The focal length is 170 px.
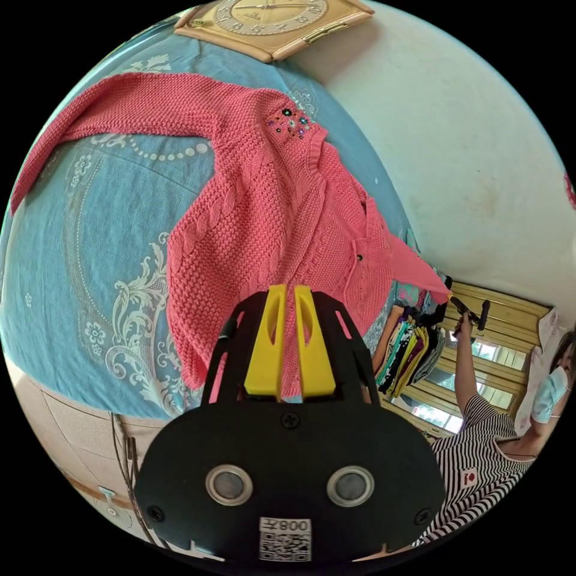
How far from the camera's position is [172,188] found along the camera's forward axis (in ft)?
0.665

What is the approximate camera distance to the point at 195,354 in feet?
0.807

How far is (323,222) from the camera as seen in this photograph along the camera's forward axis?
0.411 meters

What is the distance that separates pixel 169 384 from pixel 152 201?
33.4 centimetres

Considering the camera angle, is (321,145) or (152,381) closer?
(152,381)

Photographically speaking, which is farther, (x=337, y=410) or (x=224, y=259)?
(x=224, y=259)

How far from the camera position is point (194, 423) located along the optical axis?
0.142ft

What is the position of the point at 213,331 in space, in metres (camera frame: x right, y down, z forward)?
(-0.122, 0.060, 0.245)

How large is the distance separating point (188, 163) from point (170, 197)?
0.069 metres

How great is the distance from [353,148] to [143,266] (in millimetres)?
669

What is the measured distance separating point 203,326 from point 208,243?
5.23 inches

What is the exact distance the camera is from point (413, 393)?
139.6 cm

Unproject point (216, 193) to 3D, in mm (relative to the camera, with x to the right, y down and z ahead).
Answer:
(-121, -163, 233)

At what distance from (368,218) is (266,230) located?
390 mm

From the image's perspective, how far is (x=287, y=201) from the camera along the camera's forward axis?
0.324 m

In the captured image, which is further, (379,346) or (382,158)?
(379,346)

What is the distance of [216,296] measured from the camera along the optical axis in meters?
0.263

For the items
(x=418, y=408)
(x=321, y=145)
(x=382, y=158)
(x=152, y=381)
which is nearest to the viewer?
(x=152, y=381)

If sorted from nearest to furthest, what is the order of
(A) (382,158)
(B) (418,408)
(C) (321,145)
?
(C) (321,145) → (A) (382,158) → (B) (418,408)

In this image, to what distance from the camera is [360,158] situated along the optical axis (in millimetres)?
453

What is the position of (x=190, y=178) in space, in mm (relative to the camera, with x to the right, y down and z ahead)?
(-169, -193, 216)

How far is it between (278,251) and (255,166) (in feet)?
0.537

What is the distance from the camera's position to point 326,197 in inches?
15.35
